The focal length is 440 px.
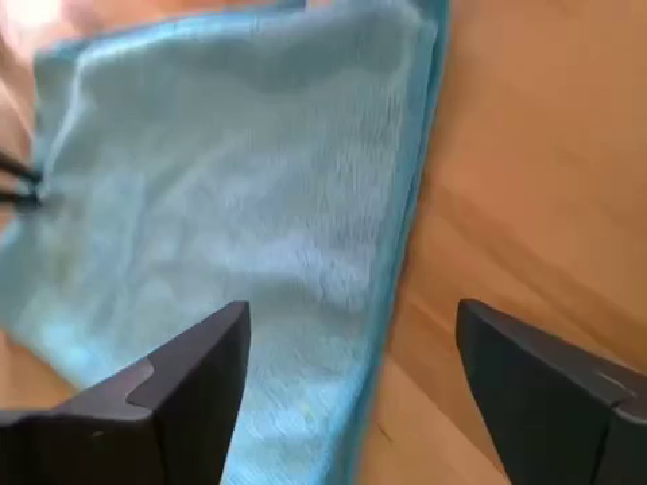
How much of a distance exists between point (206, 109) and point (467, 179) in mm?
128

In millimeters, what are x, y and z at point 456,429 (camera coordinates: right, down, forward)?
(39, 55, 130)

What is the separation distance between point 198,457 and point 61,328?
237 millimetres

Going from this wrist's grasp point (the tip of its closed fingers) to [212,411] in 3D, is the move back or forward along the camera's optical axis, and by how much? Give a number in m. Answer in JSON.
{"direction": "back", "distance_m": 0.032}

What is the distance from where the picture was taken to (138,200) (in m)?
0.227

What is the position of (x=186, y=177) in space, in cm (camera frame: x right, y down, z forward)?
(-6.6, -3.1, 20.7)

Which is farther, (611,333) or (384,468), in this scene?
(384,468)

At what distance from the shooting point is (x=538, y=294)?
121 mm

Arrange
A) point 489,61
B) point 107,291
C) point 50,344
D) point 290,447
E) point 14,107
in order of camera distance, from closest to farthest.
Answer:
1. point 489,61
2. point 290,447
3. point 107,291
4. point 50,344
5. point 14,107

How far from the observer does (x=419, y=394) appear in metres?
0.137

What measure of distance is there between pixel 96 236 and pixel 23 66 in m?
0.195

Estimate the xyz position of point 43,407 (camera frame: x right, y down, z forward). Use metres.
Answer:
(-0.180, 0.106, 0.272)

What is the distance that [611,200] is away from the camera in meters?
0.114

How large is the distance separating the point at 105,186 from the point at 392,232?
18.2cm

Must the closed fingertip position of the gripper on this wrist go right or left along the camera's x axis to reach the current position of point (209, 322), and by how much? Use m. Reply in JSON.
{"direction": "left", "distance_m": 0.031}

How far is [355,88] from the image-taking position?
0.160m

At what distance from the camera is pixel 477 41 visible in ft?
0.450

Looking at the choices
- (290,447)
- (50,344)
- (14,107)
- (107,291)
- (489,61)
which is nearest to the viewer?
(489,61)

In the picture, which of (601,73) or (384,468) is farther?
(384,468)

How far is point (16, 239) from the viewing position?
0.300 metres

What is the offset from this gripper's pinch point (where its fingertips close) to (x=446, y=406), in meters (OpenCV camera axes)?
(0.030, 0.030, 0.023)

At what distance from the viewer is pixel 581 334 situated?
0.114m

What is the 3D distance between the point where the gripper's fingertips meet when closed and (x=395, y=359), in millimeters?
42

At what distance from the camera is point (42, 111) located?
0.981 feet

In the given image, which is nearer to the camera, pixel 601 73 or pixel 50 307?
pixel 601 73

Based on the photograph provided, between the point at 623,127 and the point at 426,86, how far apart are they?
57 mm

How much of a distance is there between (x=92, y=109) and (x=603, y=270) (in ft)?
0.877
